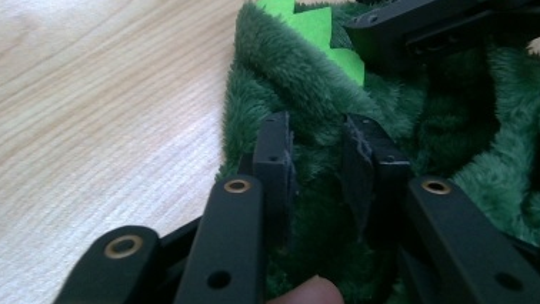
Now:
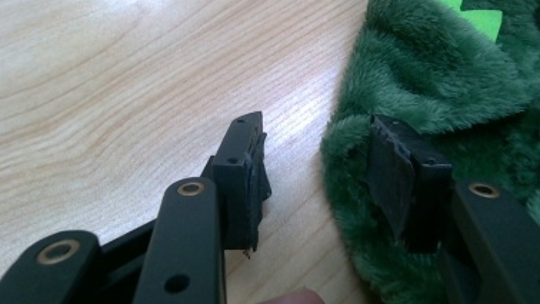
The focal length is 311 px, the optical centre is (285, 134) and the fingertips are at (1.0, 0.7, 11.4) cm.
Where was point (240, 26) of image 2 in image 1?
[150, 42]
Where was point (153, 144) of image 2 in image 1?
[46, 183]
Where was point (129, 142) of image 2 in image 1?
[13, 183]
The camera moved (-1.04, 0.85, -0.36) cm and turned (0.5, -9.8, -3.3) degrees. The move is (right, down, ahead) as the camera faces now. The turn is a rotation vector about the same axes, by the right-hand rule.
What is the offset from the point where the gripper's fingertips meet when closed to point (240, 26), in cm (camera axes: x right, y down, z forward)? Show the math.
Match in image 1: (150, 42)
Lens distortion: small
Without the rotation = (150, 42) rotated by (-0.5, 9.8, 3.3) degrees = (215, 44)
Shift in x = 215 − 240 = -25 px
Pixels from centre = 215 − 285 = -70 px
Depth = (focal length × move right − pixels from centre × move ahead) / shift = (311 × (-1.04) − (-70) × (-0.36)) / (-25) = (-323.44 − 25.2) / (-25) = -348.64 / (-25) = 13.9 cm
Right of the camera = (x − centre x) × depth / focal length = (240 − 285) × 13.9 / 311 = -2.0 cm
Down from the camera = (y − centre y) × depth / focal length = (26 − 134) × 13.9 / 311 = -4.8 cm
From the fingertips = (right, down, depth) − fingertips = (-2.0, -4.8, 13.9) − (1.0, 0.7, 11.4) = (-3.0, -5.5, 2.5) cm
Between the fingers? no
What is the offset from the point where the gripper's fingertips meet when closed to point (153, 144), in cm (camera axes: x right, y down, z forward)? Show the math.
Match in image 1: (46, 183)
Lens distortion: small
Without the rotation = (46, 183) rotated by (-0.5, 9.8, 3.3) degrees = (119, 170)
Shift in x = 119 − 153 = -34 px
Pixels from centre = 119 − 285 = -166 px
Depth = (focal length × move right − pixels from centre × move ahead) / shift = (311 × (-1.04) − (-166) × (-0.36)) / (-34) = (-323.44 − 59.76) / (-34) = -383.2 / (-34) = 11.3 cm
Right of the camera = (x − centre x) × depth / focal length = (153 − 285) × 11.3 / 311 = -4.8 cm
Down from the camera = (y − centre y) × depth / focal length = (144 − 134) × 11.3 / 311 = 0.4 cm
From the fingertips = (right, down, depth) − fingertips = (-4.8, 0.4, 11.3) − (1.0, 0.7, 11.4) = (-5.8, -0.3, -0.1) cm
Between the fingers? no
